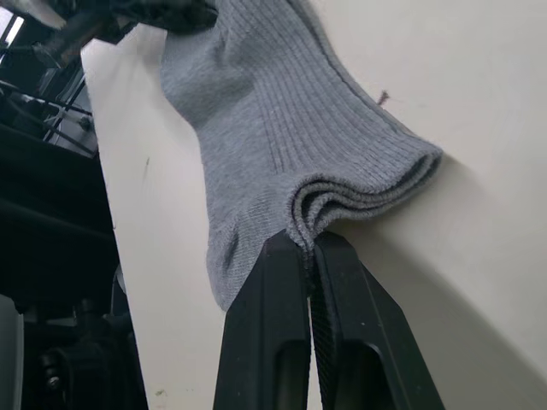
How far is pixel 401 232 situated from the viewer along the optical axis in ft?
0.333

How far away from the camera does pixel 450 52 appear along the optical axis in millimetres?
110

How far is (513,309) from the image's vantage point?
3.31 inches

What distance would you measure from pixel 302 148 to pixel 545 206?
7.5cm

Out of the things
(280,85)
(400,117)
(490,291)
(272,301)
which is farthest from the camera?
(280,85)

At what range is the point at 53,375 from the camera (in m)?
0.248

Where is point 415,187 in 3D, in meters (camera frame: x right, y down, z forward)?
(0.042, -0.005, 0.098)

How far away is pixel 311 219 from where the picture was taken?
8.9 cm

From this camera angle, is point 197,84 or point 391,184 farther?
point 197,84

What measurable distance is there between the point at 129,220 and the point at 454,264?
0.191 m

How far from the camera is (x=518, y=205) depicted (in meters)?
0.088

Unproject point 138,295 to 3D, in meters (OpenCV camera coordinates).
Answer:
(-0.079, 0.054, 0.194)

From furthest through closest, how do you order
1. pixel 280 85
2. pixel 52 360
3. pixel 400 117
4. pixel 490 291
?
pixel 52 360 > pixel 280 85 > pixel 400 117 > pixel 490 291

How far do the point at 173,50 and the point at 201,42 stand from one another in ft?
0.097

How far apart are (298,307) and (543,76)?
9.5cm

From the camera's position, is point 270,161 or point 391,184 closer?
point 391,184

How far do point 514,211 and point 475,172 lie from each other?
0.014 metres

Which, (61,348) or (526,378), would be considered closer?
(526,378)

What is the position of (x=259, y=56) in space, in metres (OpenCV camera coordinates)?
(-0.007, -0.068, 0.154)

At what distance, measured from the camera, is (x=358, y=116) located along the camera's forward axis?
115 mm

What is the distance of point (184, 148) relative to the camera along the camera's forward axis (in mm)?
202

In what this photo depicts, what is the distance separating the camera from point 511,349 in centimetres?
8.3

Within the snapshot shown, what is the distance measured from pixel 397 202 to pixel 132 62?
0.273 metres
